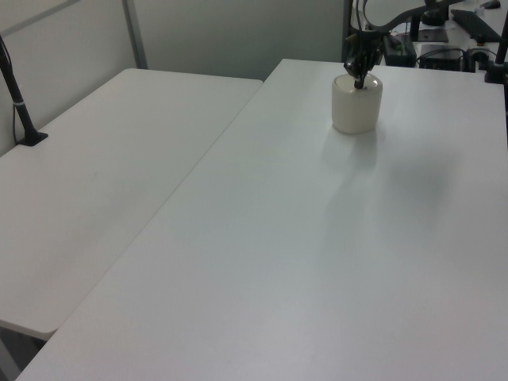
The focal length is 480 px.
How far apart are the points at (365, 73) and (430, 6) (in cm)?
34.7
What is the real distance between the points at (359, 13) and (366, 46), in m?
0.088
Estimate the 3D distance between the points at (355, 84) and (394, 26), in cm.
29.7
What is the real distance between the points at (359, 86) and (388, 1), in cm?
34.4
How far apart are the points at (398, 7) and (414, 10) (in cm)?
3.3
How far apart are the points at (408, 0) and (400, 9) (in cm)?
2.4
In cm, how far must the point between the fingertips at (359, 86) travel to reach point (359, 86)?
1.3
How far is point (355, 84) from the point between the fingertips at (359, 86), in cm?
1.7
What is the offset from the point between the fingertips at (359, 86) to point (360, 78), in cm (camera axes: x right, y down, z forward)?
-0.2, -1.5, -3.1
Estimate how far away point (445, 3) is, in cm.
95.8
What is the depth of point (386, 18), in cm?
103.6
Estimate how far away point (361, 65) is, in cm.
128.4
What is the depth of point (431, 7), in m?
0.977
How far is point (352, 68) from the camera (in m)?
1.258
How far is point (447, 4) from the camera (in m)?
0.958
